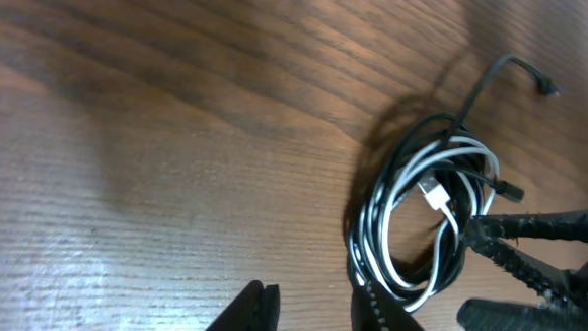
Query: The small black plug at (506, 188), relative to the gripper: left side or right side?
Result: right
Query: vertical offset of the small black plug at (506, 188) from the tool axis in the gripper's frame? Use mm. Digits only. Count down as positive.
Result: 34
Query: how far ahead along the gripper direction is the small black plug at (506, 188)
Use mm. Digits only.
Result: 137
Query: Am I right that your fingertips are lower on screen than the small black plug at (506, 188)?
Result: yes
